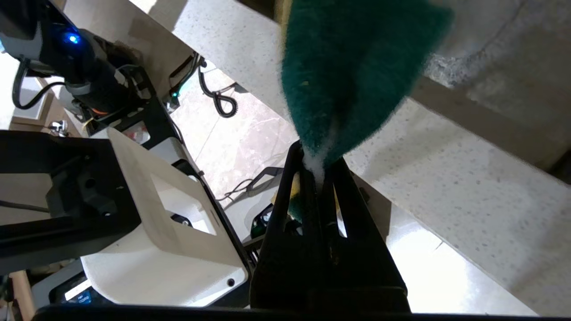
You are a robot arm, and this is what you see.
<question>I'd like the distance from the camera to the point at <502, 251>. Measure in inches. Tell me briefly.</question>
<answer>Depth: 10.2 inches.</answer>
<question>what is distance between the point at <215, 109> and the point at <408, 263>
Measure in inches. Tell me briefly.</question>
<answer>About 51.5 inches, straight-line.</answer>
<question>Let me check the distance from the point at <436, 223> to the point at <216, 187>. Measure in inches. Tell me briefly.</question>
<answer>Around 59.4 inches.</answer>
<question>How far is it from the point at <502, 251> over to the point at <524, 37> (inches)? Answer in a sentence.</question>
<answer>They're about 13.9 inches apart.</answer>
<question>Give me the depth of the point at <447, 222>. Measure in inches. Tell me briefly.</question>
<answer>Roughly 11.1 inches.</answer>
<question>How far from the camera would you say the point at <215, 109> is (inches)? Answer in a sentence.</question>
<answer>The depth is 68.2 inches.</answer>
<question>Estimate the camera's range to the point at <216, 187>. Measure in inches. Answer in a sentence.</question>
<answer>The depth is 66.3 inches.</answer>
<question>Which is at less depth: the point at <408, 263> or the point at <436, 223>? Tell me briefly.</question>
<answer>Going with the point at <436, 223>.</answer>
